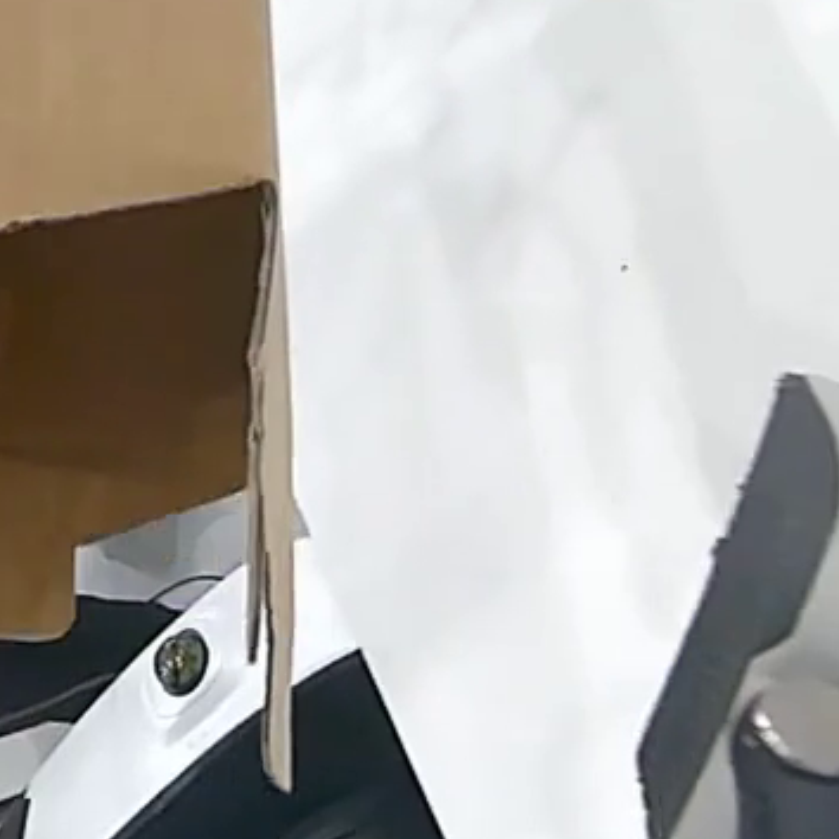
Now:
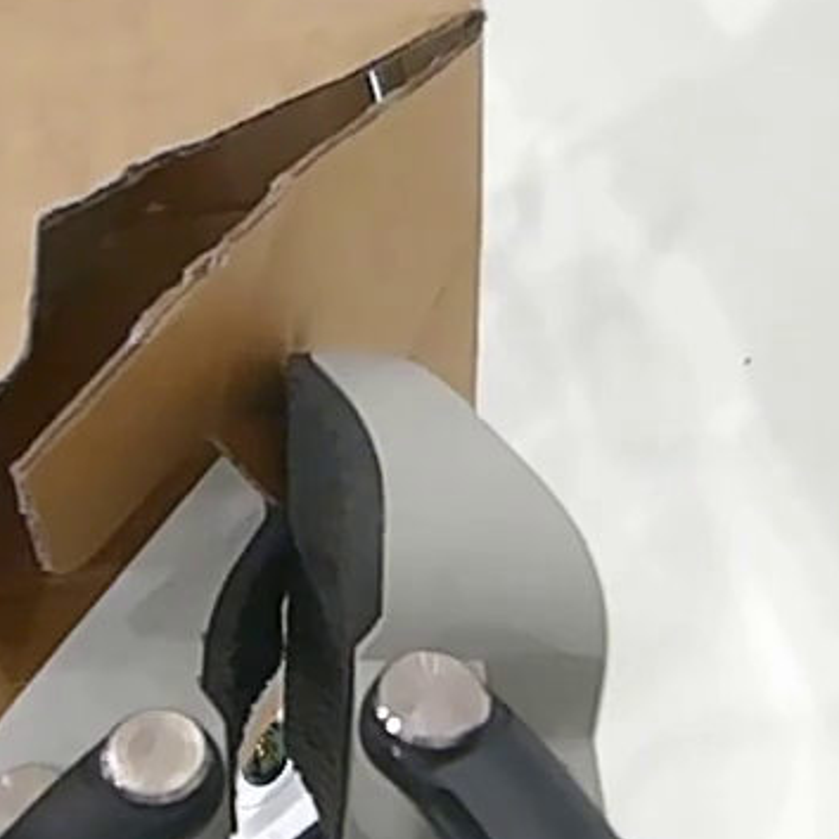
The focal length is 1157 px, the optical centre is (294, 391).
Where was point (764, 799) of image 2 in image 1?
[641, 672]
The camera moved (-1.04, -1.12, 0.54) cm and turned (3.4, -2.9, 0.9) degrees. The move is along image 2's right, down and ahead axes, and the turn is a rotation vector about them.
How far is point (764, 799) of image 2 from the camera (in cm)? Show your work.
Same point in image 1: (641, 672)
Lens distortion: too large to triangulate
Depth by eye: about 27.0 cm
